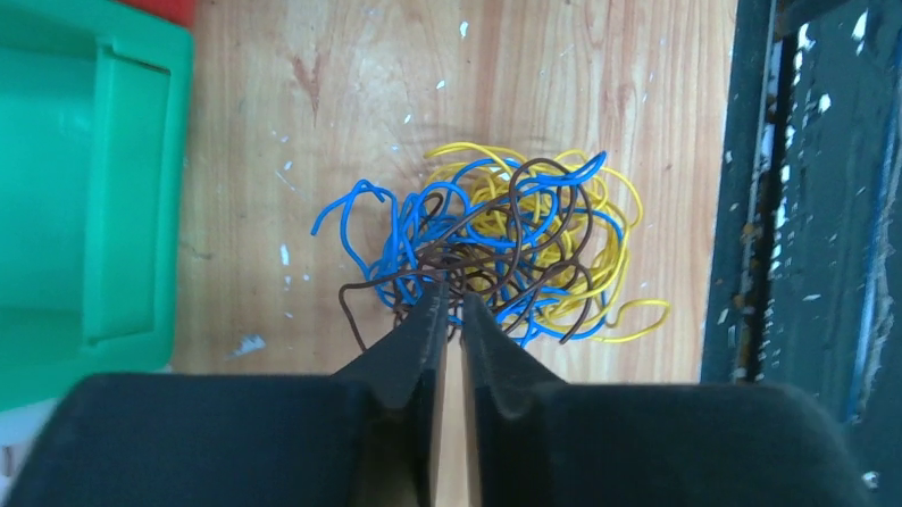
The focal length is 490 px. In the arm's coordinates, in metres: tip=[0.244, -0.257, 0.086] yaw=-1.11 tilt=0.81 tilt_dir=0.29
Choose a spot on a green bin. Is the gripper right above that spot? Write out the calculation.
Green bin: pixel (77, 64)
Spot straight below the gripper: (438, 281)
Offset right in the picture ≈ -0.136 m
Offset up in the picture ≈ 0.080 m
Picture right, in the arm's axes = (cos(yaw), sin(yaw)) = (cos(-1.11), sin(-1.11)) = (0.445, -0.896)
Picture up, in the arm's axes = (-sin(yaw), cos(yaw)) = (0.896, 0.445)
Move = offset right × picture right + offset up × picture up = -0.136 × (0.445, -0.896) + 0.080 × (0.896, 0.445) = (0.011, 0.157) m
New position = tip + move = (0.244, -0.257) + (0.011, 0.157) = (0.255, -0.100) m
Distance to move = √(0.011² + 0.157²) = 0.157 m
Lined up (within 0.02 m)? 0.157 ≥ 0.02, so no
